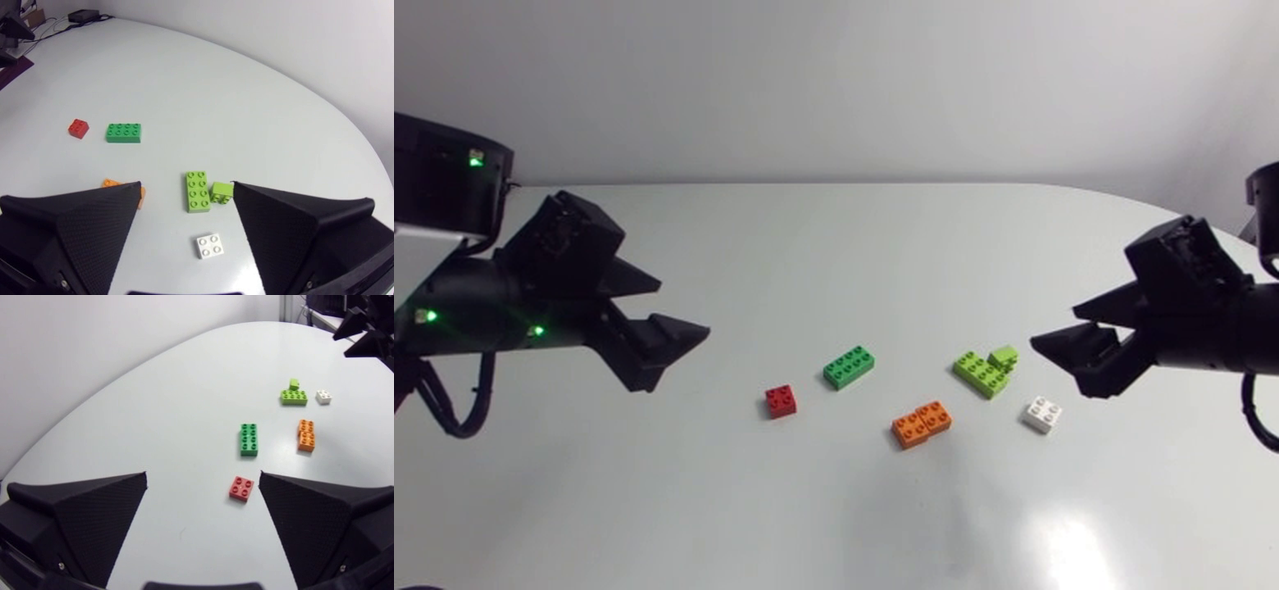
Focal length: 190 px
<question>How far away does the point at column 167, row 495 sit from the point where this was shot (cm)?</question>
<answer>31.4</answer>
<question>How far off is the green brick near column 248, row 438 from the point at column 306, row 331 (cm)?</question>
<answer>74.0</answer>
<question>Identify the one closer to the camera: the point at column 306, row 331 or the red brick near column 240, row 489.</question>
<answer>red brick near column 240, row 489</answer>
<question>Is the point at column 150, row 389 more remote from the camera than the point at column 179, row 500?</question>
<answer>yep</answer>
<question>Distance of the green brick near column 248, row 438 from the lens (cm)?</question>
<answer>33.4</answer>
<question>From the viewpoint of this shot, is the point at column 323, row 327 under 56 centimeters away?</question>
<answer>nope</answer>
